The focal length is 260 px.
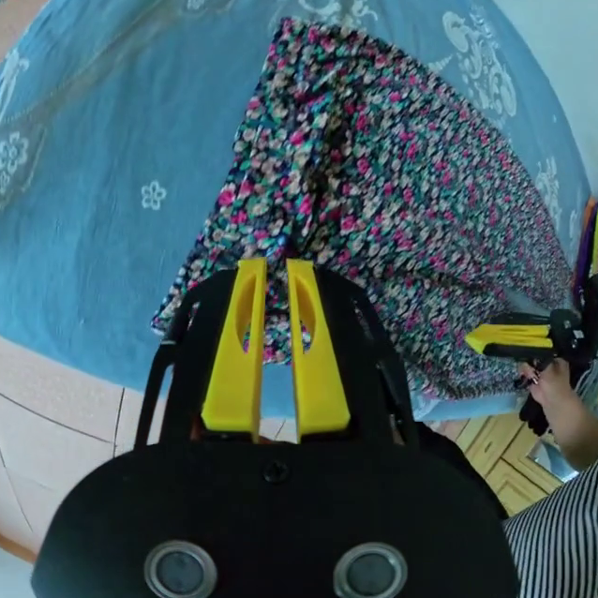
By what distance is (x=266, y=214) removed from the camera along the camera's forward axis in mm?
201

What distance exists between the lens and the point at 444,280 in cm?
30.3

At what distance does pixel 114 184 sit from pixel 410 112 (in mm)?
297

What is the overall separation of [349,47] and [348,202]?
0.538ft

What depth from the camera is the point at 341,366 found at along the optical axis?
0.263ft

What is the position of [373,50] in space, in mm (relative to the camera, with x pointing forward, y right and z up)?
(193, 85, 256)

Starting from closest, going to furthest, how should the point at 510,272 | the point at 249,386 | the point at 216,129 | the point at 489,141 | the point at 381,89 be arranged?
the point at 249,386
the point at 216,129
the point at 381,89
the point at 489,141
the point at 510,272

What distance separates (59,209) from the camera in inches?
5.52

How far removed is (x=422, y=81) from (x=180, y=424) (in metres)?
0.371

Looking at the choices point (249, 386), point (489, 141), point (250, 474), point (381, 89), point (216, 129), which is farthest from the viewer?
point (489, 141)

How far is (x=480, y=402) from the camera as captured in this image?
1.548 ft

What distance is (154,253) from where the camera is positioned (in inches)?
7.14

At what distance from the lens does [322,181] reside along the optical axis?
0.698ft

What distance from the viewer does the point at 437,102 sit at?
9.36 inches

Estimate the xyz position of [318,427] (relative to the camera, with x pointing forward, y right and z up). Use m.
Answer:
(0.067, 0.005, -0.034)

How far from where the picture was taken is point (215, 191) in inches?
7.34

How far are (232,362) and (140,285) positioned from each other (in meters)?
0.151

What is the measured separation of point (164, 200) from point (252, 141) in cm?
8.3

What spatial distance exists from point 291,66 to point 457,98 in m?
0.239

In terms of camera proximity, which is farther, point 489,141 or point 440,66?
point 489,141

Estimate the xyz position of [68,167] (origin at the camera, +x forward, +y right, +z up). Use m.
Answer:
(0.134, -0.173, 0.096)

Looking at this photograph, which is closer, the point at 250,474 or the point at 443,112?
the point at 250,474

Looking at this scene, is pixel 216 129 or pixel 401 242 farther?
pixel 401 242
